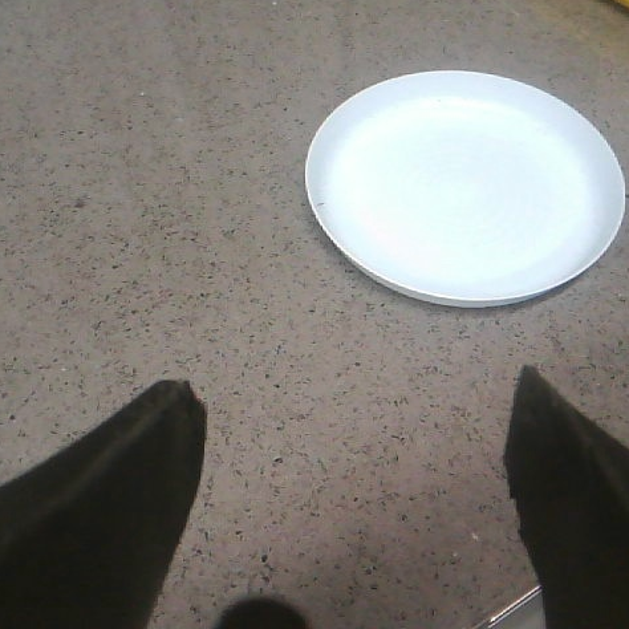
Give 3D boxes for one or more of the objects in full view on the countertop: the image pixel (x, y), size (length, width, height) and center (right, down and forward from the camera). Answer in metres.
white plate: [449, 187], [0.174, 0.174, 0.018], [0.087, -0.080, 0.381] m

